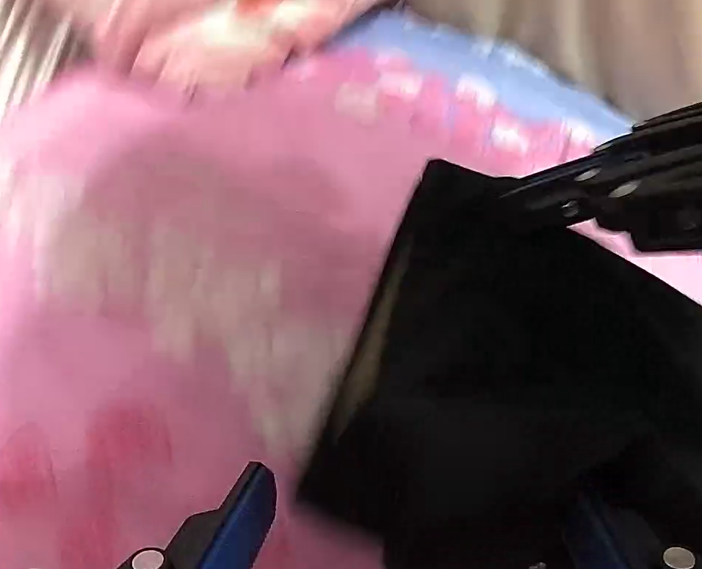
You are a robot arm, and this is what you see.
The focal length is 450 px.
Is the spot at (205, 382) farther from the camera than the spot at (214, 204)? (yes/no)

no

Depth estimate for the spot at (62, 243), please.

about 228 mm

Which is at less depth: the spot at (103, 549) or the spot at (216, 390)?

the spot at (103, 549)

